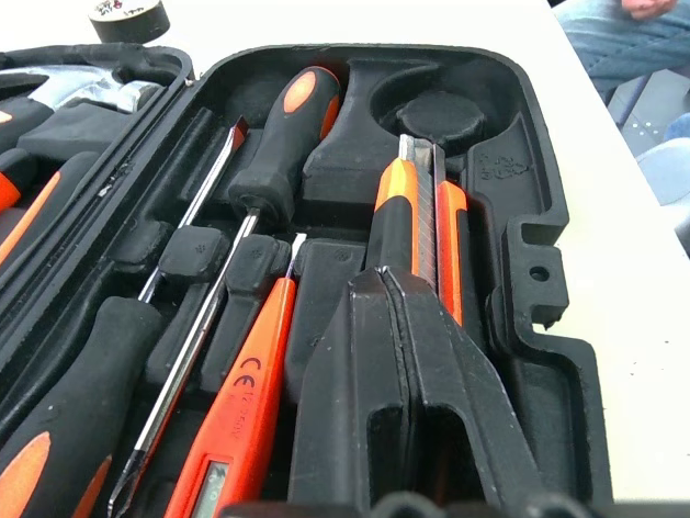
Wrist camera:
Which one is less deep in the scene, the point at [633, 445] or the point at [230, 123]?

the point at [633, 445]

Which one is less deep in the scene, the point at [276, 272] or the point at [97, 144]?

the point at [276, 272]

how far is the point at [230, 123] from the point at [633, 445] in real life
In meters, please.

0.187 metres

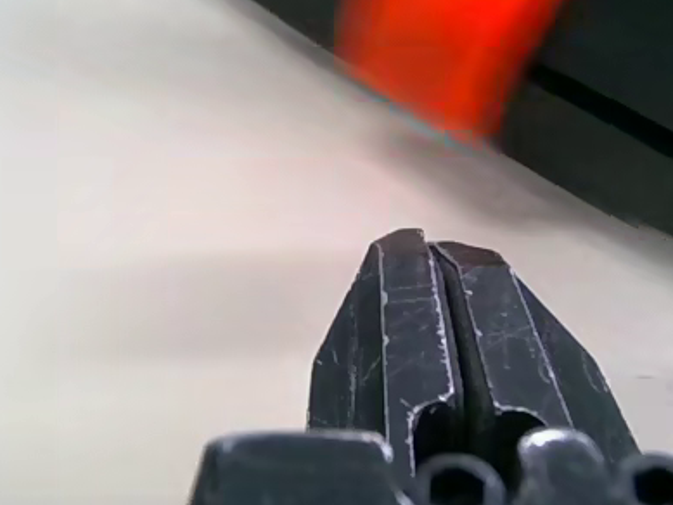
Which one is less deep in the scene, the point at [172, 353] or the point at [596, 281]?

the point at [172, 353]

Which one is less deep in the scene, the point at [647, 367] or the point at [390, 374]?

the point at [390, 374]

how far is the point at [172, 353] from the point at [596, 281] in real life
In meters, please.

0.086 metres

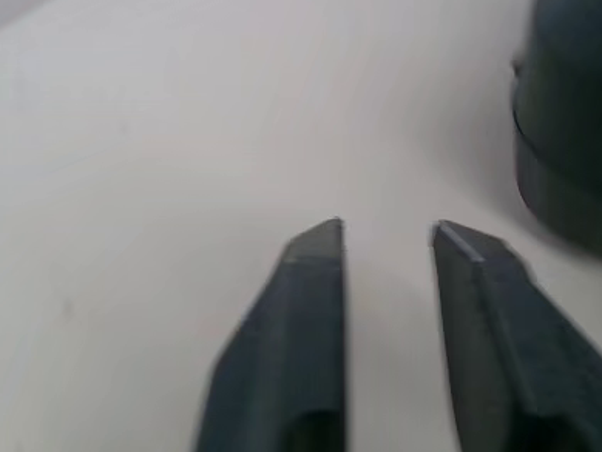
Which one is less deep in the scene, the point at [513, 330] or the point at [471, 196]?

the point at [513, 330]

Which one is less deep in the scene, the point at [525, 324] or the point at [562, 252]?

the point at [525, 324]

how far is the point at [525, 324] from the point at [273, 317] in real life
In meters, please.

0.028 metres

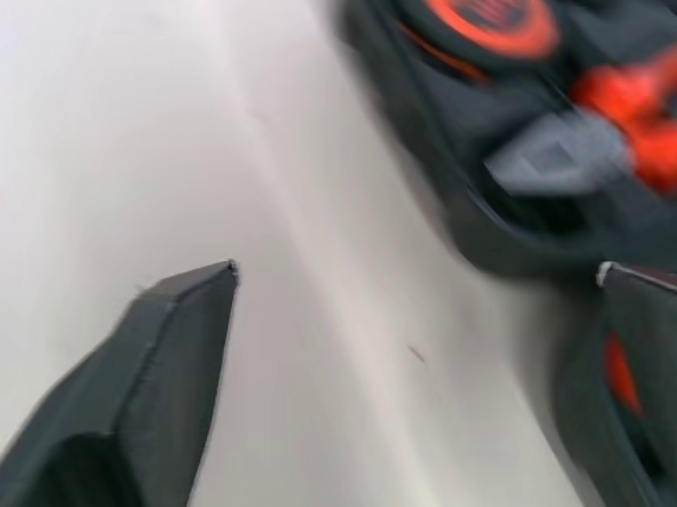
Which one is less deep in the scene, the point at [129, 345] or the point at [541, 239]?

the point at [129, 345]

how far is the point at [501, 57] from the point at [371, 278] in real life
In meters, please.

0.086 metres

